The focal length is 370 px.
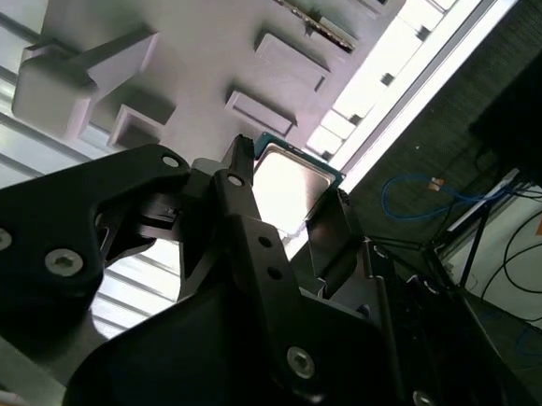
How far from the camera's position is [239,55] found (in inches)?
10.93

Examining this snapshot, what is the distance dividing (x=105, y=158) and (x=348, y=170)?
0.27 m

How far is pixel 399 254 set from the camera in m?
1.42

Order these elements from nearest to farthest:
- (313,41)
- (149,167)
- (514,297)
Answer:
(149,167)
(313,41)
(514,297)

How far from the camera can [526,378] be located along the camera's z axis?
1918 mm

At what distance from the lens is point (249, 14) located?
0.863 ft

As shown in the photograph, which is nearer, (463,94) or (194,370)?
(194,370)

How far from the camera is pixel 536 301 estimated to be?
144.9 cm

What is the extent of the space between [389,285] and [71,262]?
3.03 inches

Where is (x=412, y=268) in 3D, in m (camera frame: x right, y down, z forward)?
(0.547, 0.253, 1.441)

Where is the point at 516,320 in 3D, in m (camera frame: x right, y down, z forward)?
(1.064, 0.511, 1.615)

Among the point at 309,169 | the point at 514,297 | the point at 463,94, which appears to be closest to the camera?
the point at 309,169

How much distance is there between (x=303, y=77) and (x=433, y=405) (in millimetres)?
247

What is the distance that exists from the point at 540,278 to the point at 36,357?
1701 millimetres

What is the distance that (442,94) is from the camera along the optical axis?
1151 mm

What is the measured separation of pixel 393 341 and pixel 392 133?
267mm

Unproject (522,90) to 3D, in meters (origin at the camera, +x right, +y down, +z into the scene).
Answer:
(0.747, -0.336, 1.108)

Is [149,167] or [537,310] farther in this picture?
[537,310]

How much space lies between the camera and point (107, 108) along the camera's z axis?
0.30 m

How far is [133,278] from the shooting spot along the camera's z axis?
0.41 metres

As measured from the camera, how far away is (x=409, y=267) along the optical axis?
143.7 centimetres

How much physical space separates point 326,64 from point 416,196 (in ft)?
3.84
